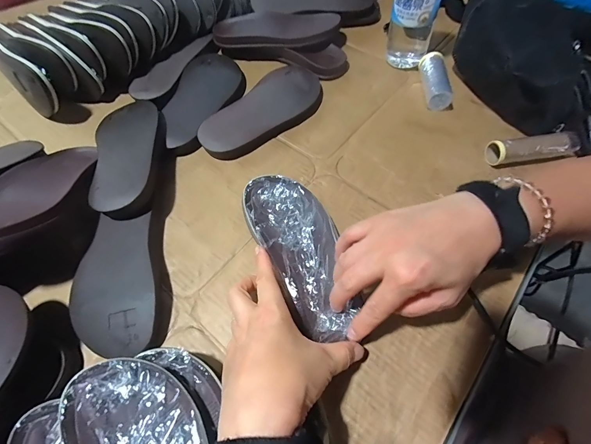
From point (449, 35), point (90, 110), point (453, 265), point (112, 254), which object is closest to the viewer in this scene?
point (453, 265)

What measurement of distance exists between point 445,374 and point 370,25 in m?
0.562

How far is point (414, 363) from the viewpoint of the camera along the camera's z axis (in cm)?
28.7

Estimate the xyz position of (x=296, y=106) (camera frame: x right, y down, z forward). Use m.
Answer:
(0.001, -0.164, 0.432)

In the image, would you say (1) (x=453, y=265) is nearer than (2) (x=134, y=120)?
Yes

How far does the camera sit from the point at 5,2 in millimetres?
685

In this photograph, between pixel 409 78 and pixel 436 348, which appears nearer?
pixel 436 348

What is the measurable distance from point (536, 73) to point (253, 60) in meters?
0.396

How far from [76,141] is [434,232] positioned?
0.487 meters

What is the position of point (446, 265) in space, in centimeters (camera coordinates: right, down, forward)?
(10.9, 3.2, 22.0)

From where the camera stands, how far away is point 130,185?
337mm

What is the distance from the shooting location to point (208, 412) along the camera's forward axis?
0.241m

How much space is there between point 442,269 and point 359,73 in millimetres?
396

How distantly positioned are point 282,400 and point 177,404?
0.098m

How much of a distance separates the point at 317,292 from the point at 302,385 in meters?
0.108

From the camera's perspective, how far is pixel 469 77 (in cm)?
44.0

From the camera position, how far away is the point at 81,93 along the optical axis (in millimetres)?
463

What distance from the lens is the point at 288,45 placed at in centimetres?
48.2

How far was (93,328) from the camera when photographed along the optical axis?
291mm

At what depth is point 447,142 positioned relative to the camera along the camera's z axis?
1.372 ft

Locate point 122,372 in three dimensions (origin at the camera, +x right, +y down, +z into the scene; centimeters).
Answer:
(-13.4, 11.6, 23.5)

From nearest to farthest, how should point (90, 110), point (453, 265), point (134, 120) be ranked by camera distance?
point (453, 265) < point (134, 120) < point (90, 110)

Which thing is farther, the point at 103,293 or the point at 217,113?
the point at 217,113
